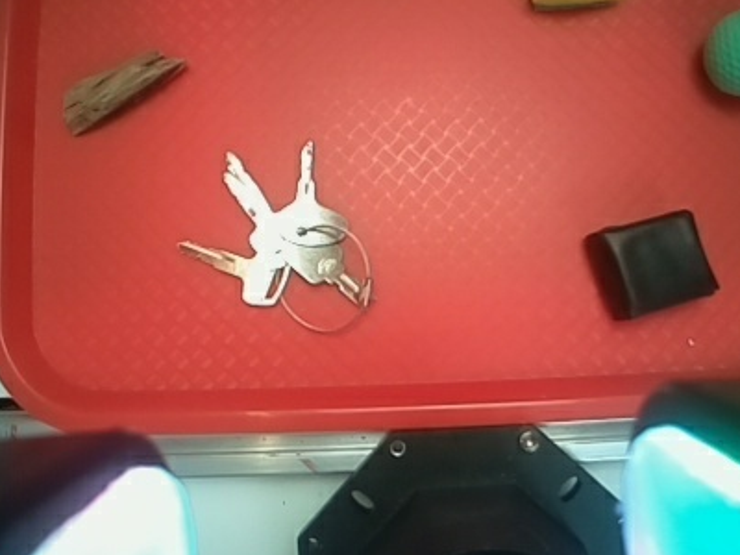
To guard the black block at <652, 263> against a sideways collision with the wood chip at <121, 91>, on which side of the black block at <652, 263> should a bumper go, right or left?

left

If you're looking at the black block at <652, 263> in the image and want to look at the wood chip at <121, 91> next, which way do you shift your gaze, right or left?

left

